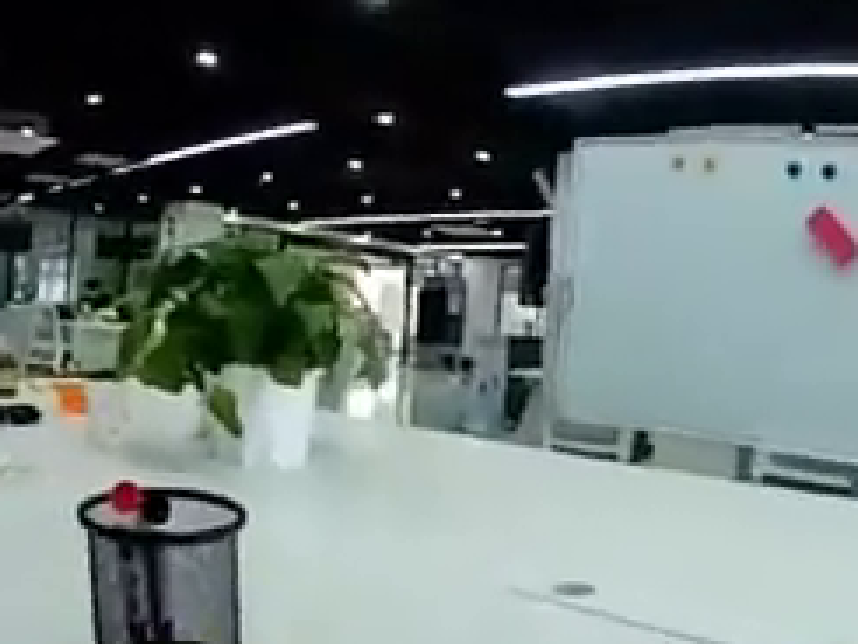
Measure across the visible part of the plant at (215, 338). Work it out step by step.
True span ≈ 31.2 cm
Endpoints: (128, 370), (356, 289)
Span in pixels = √((356 - 128)² + (370 - 289)²) = 242 px
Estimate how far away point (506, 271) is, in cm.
510.9
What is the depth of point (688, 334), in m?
1.38
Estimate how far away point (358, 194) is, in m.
5.50
